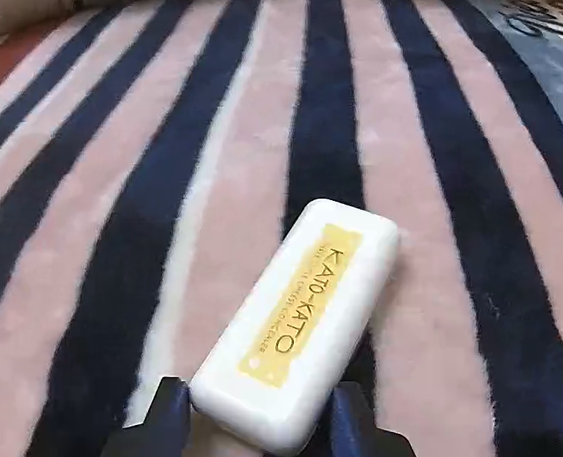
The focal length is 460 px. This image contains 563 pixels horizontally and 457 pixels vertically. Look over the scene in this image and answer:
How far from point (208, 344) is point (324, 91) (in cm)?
16.6

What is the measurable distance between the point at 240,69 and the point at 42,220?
156 mm

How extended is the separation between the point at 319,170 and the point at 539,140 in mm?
123

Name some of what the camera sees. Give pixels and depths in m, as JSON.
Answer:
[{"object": "yellow KATO-KATO label", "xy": [300, 328], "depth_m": 0.124}]

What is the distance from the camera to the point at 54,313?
5.80 inches

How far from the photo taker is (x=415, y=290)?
148 millimetres

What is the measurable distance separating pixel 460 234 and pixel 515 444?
3.23 inches

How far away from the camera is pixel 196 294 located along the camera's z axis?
0.151 metres

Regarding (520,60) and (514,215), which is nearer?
(514,215)

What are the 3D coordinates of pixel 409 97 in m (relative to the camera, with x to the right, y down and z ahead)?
(0.071, -0.074, 0.243)

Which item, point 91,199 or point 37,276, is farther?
point 91,199

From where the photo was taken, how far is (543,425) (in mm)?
110

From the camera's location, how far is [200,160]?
207 millimetres

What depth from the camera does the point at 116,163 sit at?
21.0 centimetres

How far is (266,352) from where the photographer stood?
0.119 m

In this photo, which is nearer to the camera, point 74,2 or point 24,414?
point 24,414

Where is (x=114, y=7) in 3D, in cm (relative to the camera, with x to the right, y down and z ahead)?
(-16.4, -23.0, 41.1)

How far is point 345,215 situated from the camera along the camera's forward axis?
0.154 meters
